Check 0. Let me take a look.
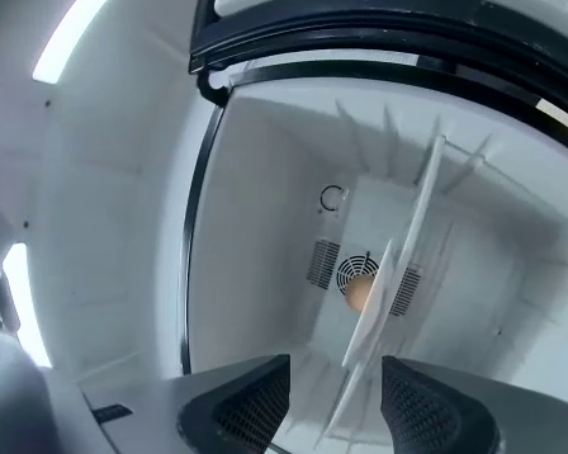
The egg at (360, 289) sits 0.18 metres from the camera.
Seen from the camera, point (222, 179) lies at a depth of 0.21 metres.
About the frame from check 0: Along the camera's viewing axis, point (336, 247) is 0.33 metres out.
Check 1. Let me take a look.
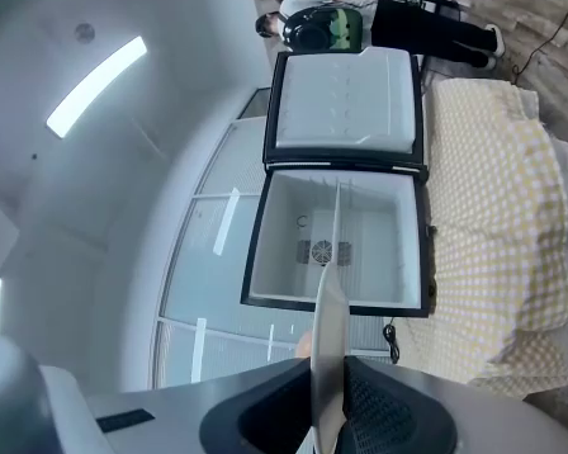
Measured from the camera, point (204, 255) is 1.54 metres away.
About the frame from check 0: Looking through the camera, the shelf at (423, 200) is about 0.13 metres away.
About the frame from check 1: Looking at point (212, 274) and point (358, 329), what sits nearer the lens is point (358, 329).
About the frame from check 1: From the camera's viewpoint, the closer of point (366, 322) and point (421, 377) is point (421, 377).
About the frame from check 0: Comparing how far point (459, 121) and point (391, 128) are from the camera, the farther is point (391, 128).
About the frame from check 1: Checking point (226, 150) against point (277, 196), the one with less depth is point (277, 196).
